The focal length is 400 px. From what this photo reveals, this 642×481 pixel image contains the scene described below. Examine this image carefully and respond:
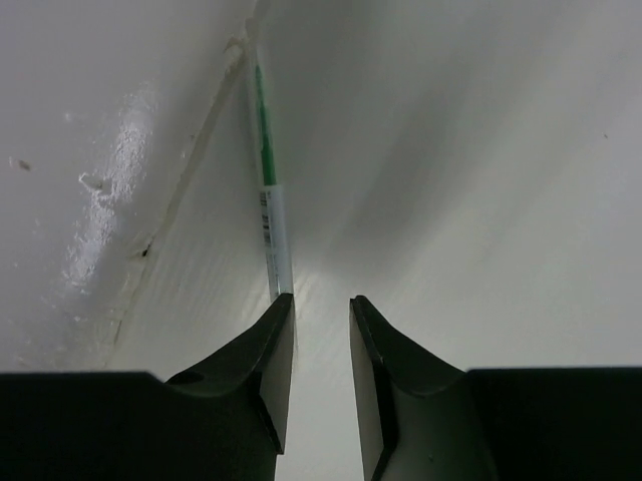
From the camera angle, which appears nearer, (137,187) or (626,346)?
(137,187)

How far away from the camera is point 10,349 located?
18.1cm

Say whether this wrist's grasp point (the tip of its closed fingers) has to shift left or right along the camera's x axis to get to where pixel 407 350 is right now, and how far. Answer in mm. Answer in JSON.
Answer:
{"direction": "right", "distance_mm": 21}

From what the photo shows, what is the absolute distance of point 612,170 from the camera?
0.562 ft

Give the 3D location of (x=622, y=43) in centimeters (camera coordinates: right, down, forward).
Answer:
(11.6, -8.0, 15.4)

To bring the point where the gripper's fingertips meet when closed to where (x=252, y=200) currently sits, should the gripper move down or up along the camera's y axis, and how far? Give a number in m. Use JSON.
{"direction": "up", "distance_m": 0.040}

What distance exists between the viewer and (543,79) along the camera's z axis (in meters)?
0.157

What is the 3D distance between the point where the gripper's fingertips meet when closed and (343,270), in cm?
3.5

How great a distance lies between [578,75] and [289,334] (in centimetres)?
15.2

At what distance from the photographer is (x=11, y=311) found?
17.5 cm

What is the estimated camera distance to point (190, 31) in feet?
0.465

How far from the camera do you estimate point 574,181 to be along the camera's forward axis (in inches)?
6.78

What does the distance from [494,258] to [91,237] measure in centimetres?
17.8

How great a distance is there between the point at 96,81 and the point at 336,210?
0.104 metres

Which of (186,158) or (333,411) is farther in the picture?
(333,411)

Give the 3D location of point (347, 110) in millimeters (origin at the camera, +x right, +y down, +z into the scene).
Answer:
(8, -54, 157)

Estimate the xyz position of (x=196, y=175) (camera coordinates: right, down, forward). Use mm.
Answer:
(-54, -29, 161)

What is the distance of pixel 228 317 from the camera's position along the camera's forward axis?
0.186m

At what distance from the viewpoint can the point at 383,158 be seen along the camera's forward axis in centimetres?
16.5

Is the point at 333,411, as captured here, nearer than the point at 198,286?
No

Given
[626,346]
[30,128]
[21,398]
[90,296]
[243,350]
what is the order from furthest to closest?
[626,346] → [90,296] → [30,128] → [243,350] → [21,398]

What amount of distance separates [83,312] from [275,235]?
9.5 cm

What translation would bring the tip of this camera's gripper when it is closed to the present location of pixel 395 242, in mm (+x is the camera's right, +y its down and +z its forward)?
(33, -23, 29)

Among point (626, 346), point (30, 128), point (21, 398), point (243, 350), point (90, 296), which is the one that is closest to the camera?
point (21, 398)

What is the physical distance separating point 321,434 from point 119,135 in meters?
0.176

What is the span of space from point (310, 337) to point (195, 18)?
0.467 ft

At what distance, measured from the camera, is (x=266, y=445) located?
8.0 cm
